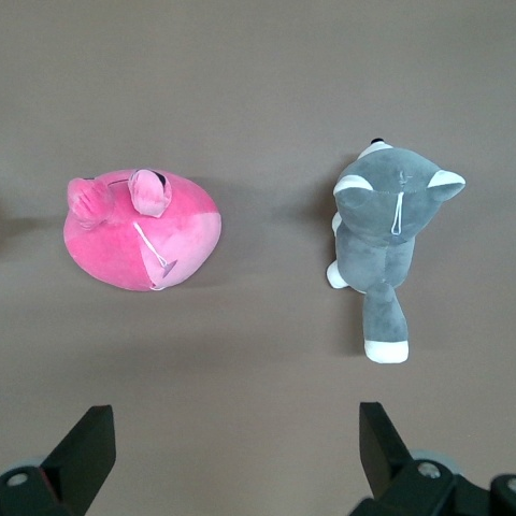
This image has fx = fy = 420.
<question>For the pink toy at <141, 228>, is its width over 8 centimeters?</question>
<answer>yes</answer>
